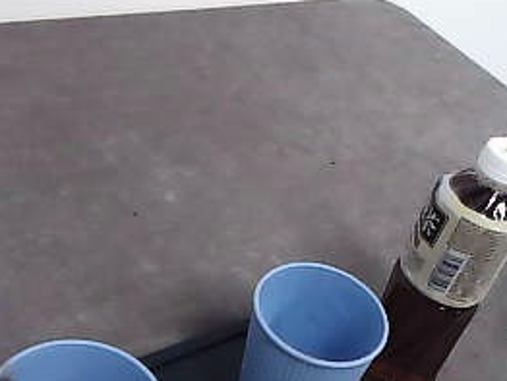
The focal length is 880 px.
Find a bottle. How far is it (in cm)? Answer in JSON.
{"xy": [471, 225], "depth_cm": 55.3}
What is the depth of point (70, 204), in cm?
69.9
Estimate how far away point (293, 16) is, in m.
1.11
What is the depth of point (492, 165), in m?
0.56
